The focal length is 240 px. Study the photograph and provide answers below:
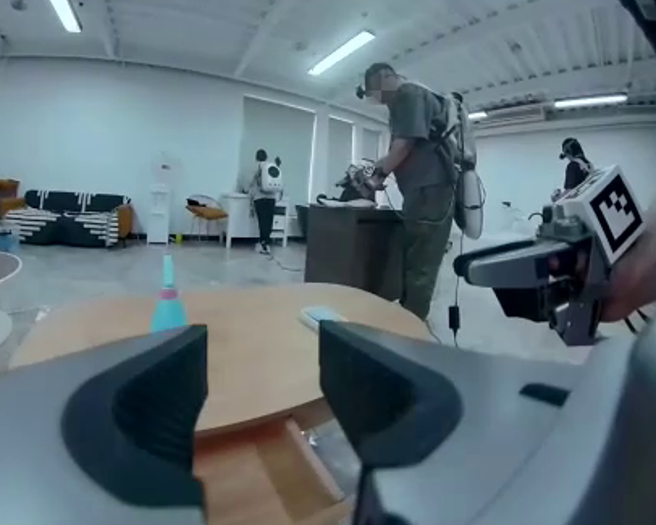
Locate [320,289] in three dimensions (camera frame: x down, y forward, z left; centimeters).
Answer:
(9.7, 88.4, 2.4)

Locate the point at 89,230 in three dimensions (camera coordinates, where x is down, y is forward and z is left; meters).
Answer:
(-0.236, 1.903, 2.622)

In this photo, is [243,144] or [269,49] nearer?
[269,49]

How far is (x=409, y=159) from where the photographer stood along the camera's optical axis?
118.8cm

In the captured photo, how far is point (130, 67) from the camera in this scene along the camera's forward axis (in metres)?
1.962

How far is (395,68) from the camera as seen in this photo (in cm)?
281.7

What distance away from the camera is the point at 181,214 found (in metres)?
3.075

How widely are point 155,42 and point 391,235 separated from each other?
3.730 m

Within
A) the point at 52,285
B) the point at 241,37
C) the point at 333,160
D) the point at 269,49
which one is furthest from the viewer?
the point at 333,160

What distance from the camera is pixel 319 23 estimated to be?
198.5 centimetres

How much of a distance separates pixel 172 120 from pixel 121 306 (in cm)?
342.8

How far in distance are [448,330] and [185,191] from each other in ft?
11.420

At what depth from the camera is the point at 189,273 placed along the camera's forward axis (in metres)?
1.990

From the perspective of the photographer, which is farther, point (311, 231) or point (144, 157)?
point (144, 157)

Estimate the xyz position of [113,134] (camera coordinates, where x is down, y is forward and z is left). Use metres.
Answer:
(-1.647, 2.162, 2.840)

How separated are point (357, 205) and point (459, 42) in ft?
8.609

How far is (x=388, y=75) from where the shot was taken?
1.155 metres

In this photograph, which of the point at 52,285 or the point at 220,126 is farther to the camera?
the point at 220,126

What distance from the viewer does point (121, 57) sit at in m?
1.758

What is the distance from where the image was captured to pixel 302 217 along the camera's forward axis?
4018 millimetres

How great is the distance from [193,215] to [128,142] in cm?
144.0

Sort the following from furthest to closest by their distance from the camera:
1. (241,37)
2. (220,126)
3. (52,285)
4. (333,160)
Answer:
(333,160), (220,126), (241,37), (52,285)

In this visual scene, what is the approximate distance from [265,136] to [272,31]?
1847 millimetres
